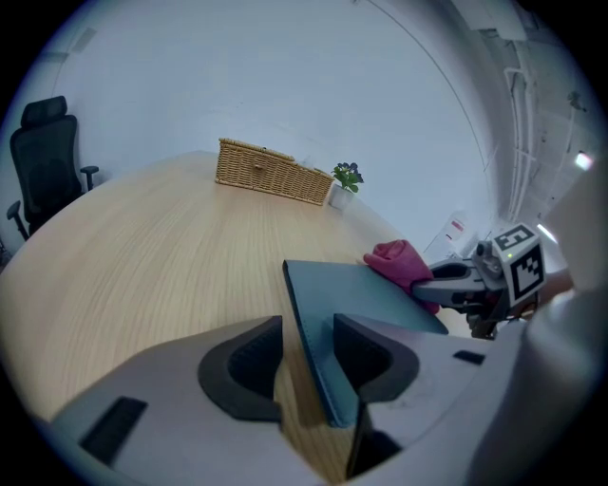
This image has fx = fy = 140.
* **pixel (218, 323)/pixel (319, 212) farther from lens:** Pixel (319, 212).
* **greater camera distance (pixel (394, 181), pixel (330, 280)):** Pixel (394, 181).
* **which nearer pixel (282, 230) or pixel (262, 294):** Pixel (262, 294).
* **sensor-to-pixel (286, 357) distance:** 91 millimeters.
